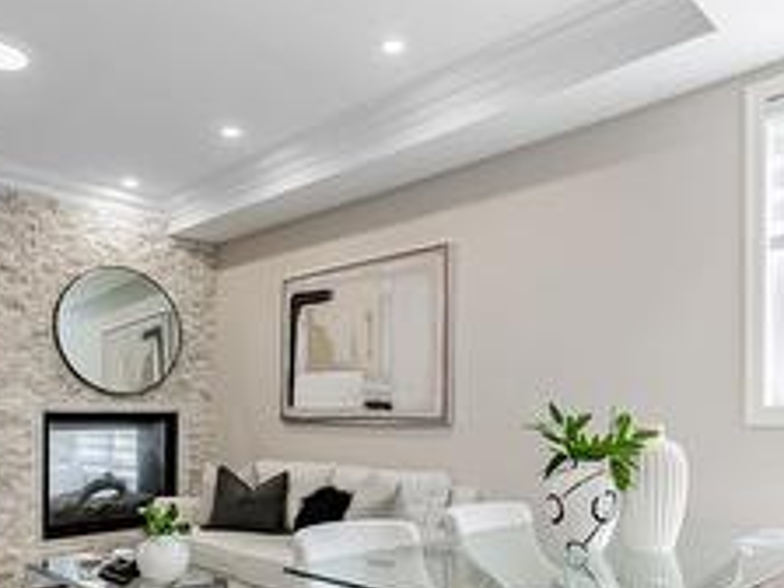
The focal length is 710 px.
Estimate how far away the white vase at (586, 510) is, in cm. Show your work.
Endpoints: (580, 462), (580, 559)
Real span: about 29.1 cm
Span in pixels = 559 - 462 = 97 px
Depth = focal length * real span / span in pixels = 710 * 29.1 / 97 = 213.0 cm
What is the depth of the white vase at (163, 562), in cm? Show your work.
Endpoints: (135, 557), (191, 557)
Real span: about 25.3 cm
Span in pixels = 191 - 135 = 56 px
Depth = focal length * real span / span in pixels = 710 * 25.3 / 56 = 320.8 cm
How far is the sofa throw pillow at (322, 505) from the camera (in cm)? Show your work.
Endpoints: (296, 512), (352, 499)
Real span: about 32.1 cm
Span in pixels = sqrt((352 - 296)^2 + (512 - 499)^2) = 57 px
Depth = focal length * real span / span in pixels = 710 * 32.1 / 57 = 399.8 cm
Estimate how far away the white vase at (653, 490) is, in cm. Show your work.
Endpoints: (664, 431), (642, 551)
Real span: about 37.9 cm
Span in pixels = sqrt((664 - 642)^2 + (551 - 431)^2) = 122 px
Depth = focal length * real span / span in pixels = 710 * 37.9 / 122 = 220.6 cm
